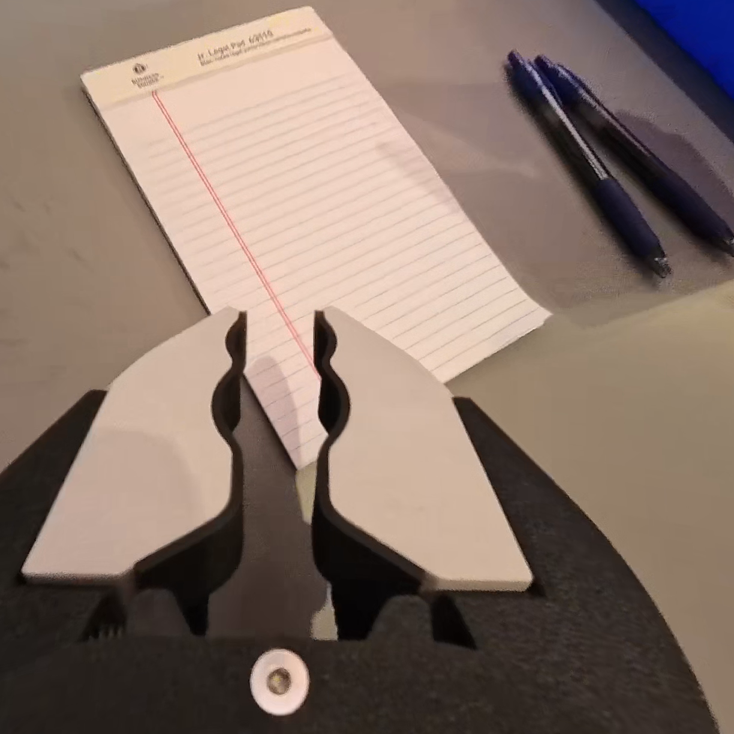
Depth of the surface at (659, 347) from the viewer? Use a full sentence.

From where the picture was taken, the surface at (659, 347) is about 24.6 cm away.

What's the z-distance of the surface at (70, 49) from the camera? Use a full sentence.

Measured from the camera, the surface at (70, 49) is 20.3 cm away.

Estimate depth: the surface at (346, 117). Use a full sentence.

The surface at (346, 117) lies at roughly 23.4 cm from the camera.

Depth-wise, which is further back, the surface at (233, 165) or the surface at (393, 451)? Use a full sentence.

Between the surface at (233, 165) and the surface at (393, 451), the greater distance from the camera belongs to the surface at (233, 165).

